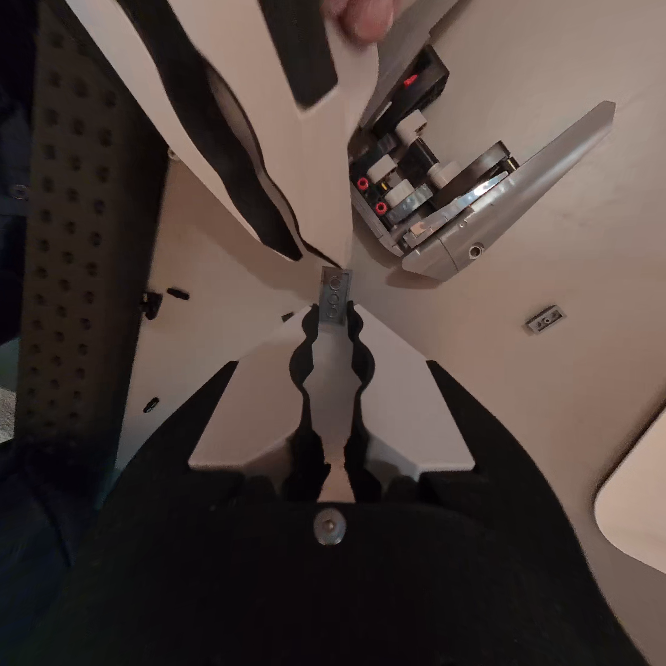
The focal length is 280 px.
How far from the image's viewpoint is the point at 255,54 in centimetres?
6.1

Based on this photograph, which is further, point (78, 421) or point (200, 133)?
point (78, 421)

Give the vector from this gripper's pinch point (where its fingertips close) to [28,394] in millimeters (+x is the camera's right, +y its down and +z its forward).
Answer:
(-263, 68, 88)

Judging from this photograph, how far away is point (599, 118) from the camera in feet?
0.39

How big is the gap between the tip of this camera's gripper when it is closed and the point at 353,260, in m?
0.04

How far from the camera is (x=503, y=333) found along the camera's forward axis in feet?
0.52

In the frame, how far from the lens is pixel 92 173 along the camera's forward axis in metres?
0.18

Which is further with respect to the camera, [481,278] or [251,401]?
[481,278]

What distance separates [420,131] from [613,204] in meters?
0.10

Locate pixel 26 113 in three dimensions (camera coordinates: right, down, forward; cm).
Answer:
(-25.2, -18.1, 23.0)

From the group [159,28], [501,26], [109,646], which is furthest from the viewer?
[501,26]

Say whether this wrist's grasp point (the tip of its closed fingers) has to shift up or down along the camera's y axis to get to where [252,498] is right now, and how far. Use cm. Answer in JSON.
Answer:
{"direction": "down", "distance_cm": 4.8}

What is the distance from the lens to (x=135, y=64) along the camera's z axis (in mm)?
82

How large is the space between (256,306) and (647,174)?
0.22 m

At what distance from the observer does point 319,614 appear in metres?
0.04

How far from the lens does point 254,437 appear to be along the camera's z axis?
6.9 centimetres

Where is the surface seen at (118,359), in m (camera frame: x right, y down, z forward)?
(-0.171, 0.021, 0.223)

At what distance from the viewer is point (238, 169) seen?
105 mm

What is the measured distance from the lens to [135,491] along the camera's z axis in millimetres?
58

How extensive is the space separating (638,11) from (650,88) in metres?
0.03

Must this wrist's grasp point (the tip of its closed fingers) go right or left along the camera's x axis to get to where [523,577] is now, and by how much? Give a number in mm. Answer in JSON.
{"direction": "right", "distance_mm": 29}

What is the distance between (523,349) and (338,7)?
16.5 centimetres

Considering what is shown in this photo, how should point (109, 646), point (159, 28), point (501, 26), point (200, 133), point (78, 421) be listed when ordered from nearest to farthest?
point (109, 646) → point (159, 28) → point (200, 133) → point (501, 26) → point (78, 421)

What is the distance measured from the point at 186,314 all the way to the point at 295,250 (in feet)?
0.40

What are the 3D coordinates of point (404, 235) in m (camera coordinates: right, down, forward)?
(0.036, -0.050, 0.142)

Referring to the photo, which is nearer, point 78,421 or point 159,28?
point 159,28

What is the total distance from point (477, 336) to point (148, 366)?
0.25 m
